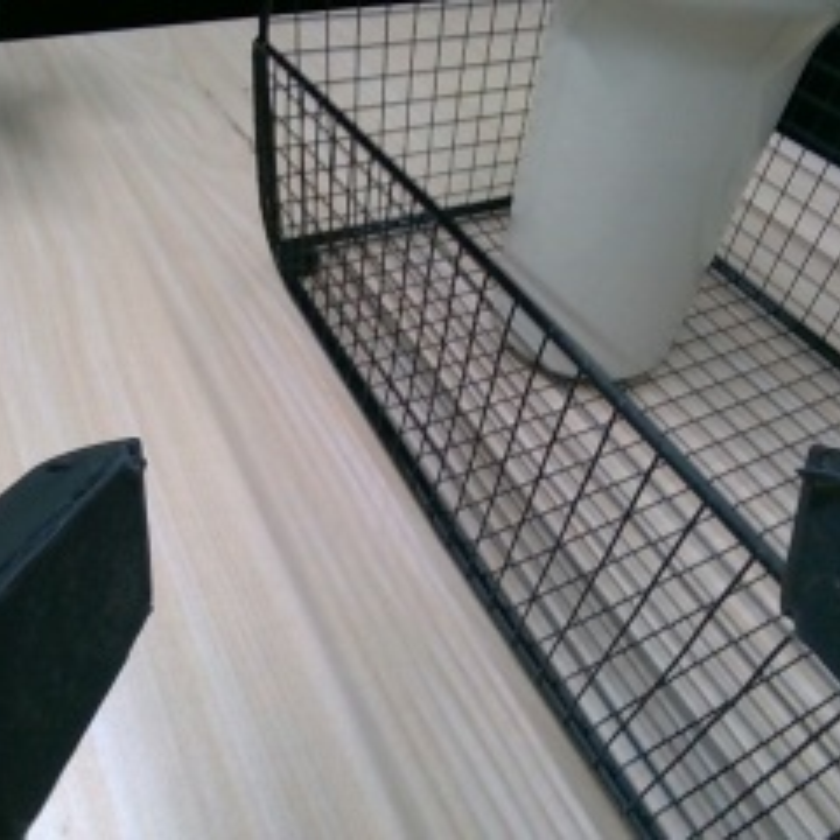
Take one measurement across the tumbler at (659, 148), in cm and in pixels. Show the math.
Actual size ≈ 7.7 cm
Edge pixels: (537, 81), (739, 192)
Size in the image = √((739 - 537)² + (192 - 81)²) = 230 px
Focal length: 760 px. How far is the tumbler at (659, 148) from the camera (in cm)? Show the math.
Distance = focal length · actual size / size in the image = 760 · 7.7 / 230 = 25.4 cm
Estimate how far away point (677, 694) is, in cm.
22.0
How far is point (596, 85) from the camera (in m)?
0.230
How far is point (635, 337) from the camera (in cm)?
29.2
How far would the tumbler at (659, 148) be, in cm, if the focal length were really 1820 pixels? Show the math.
Distance = focal length · actual size / size in the image = 1820 · 7.7 / 230 = 60.9 cm
